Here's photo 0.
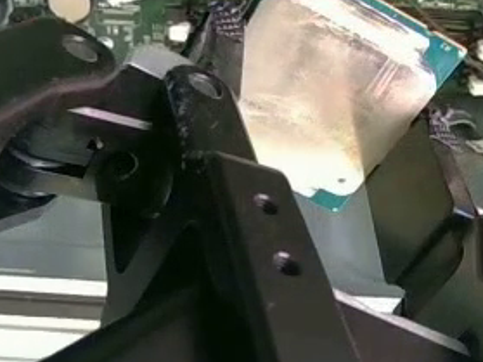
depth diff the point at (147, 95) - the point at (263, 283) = 38 mm
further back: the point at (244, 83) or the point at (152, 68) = the point at (244, 83)
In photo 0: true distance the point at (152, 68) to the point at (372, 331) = 60 mm
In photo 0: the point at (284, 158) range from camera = 149 mm
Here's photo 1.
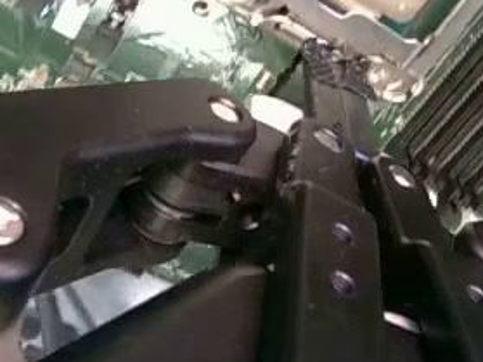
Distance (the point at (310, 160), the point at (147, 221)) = 31 mm
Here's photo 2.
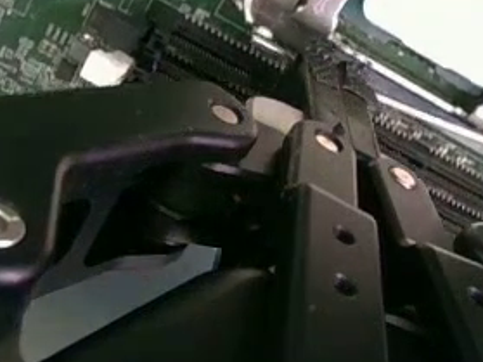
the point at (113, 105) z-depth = 99 mm
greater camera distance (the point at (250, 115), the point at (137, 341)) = the point at (250, 115)
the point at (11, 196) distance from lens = 76 mm
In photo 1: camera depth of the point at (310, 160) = 120 mm
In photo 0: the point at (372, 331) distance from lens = 83 mm
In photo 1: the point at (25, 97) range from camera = 91 mm
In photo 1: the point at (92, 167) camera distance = 90 mm
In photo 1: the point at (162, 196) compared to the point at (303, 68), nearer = the point at (162, 196)
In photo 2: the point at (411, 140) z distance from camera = 170 mm
